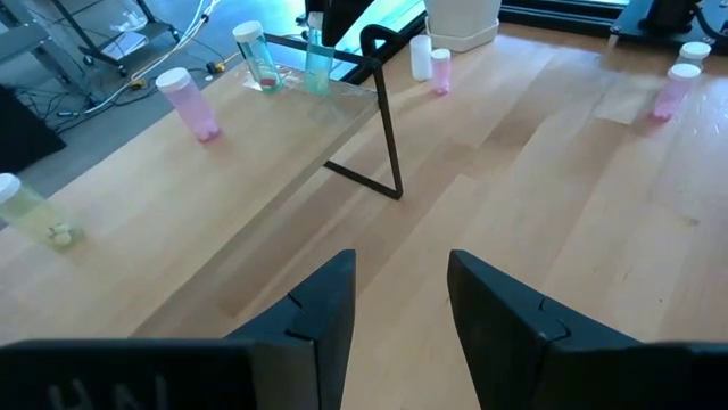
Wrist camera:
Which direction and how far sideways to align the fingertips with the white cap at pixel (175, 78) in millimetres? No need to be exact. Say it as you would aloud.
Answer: Left by one hundred seventy millimetres
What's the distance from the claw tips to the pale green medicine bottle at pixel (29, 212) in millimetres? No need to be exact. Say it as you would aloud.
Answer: Two hundred ninety-eight millimetres
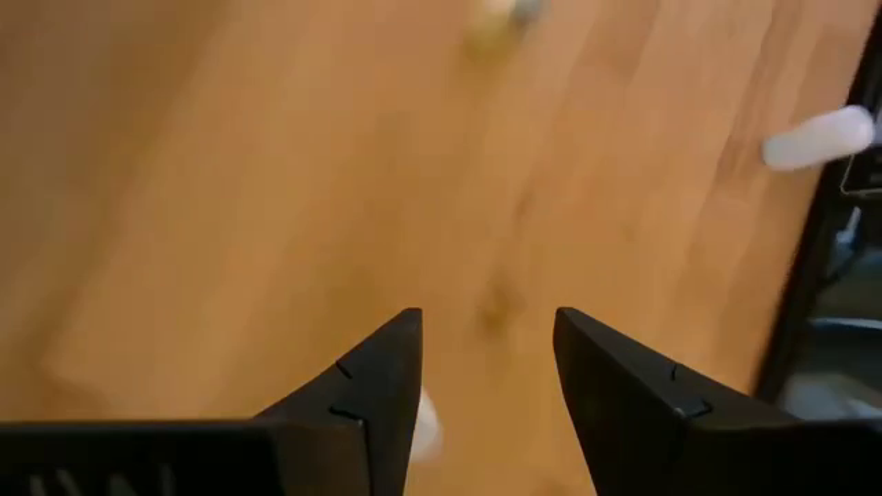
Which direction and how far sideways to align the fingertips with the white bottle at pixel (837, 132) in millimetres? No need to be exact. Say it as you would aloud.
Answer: Right by two hundred sixty-six millimetres
